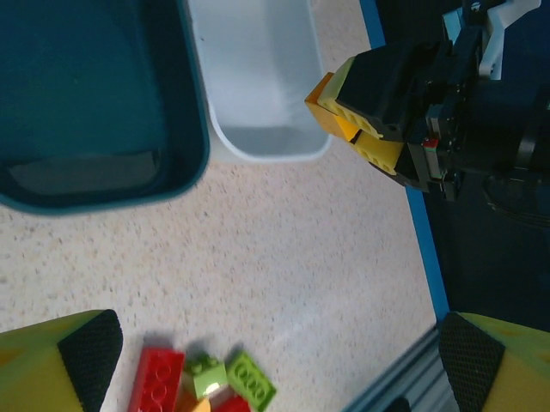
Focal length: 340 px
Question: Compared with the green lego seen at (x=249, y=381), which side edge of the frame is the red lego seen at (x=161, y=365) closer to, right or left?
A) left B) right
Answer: A

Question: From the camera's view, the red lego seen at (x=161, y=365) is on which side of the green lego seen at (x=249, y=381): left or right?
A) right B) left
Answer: B

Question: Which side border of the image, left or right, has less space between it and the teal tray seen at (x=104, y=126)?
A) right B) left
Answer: B

